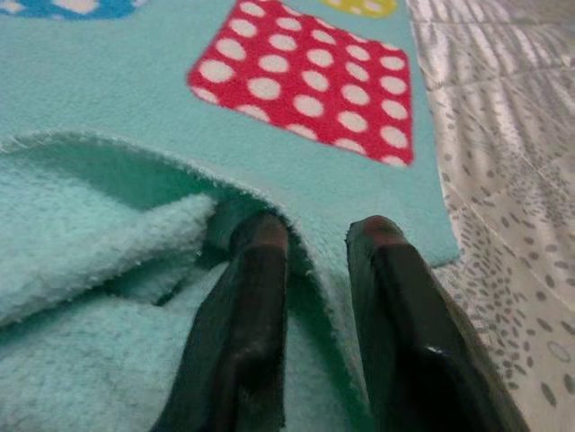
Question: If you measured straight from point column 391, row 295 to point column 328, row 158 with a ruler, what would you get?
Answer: 12.9cm

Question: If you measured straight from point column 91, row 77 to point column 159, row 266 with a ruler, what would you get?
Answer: 11.9cm

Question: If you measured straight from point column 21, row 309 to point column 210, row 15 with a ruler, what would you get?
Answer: 22.0cm

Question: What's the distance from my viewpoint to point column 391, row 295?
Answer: 6.5cm

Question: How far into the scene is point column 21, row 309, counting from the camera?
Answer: 6.9cm

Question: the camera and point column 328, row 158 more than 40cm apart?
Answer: no

